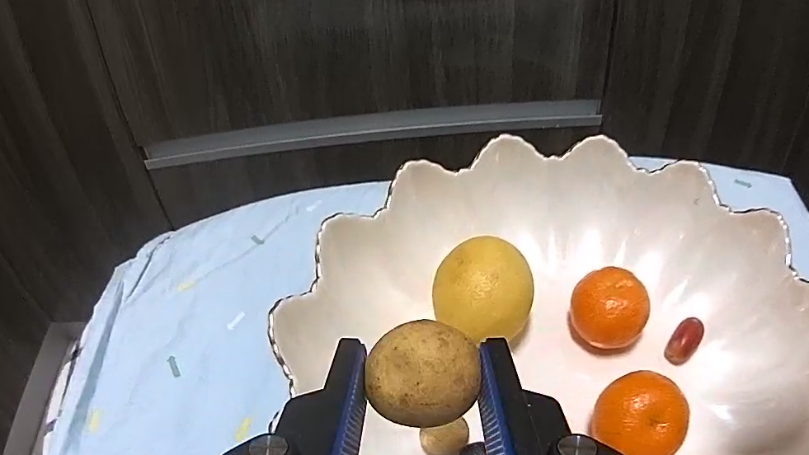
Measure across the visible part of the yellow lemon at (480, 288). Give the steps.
True size ~ 5.1 cm
Opposite edges: (432, 288), (533, 288)
Size in the image = 533 - 432 = 101 px
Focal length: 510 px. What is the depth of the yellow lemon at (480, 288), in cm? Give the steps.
Depth = focal length * true size / size in the image = 510 * 5.1 / 101 = 25.8 cm
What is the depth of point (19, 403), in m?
0.657
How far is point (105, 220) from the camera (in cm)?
64.1
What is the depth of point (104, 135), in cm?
54.9
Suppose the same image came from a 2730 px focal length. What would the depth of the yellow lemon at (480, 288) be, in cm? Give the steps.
Depth = focal length * true size / size in the image = 2730 * 5.1 / 101 = 137.9 cm
